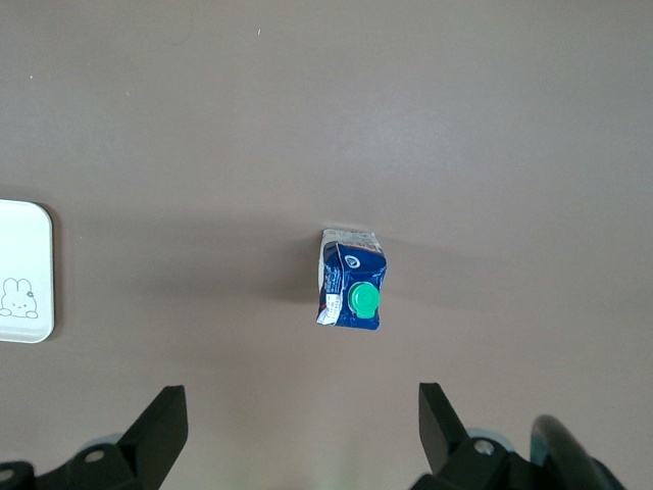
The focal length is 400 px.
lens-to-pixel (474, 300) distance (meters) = 0.604
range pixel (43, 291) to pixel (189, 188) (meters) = 0.279
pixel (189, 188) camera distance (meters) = 0.576
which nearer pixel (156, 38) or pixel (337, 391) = pixel (156, 38)
